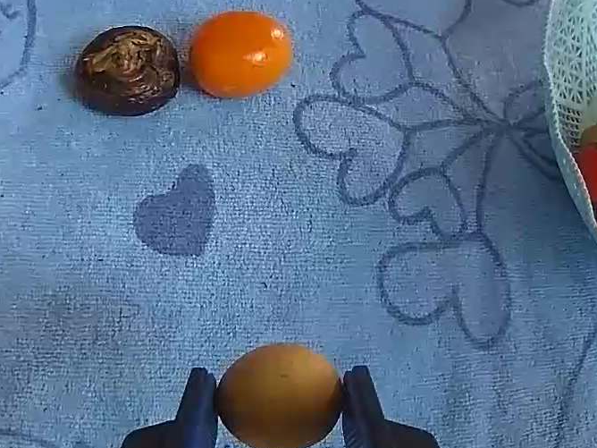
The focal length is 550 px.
Suppose the image were accidentally flipped horizontally. Would the dark round fruit at [128, 71] then show up to the right or left of the orange at [241, 54]?
Right.
Advising a photographer using on-camera flash on two matching objects: which risks being overexposed, the yellowish round fruit at [281, 397] or the orange at [241, 54]?
The yellowish round fruit.
If a tool sweeps the orange at [241, 54] rightward in the camera image, does the orange at [241, 54] get closer to the dark round fruit at [128, 71]?
No.
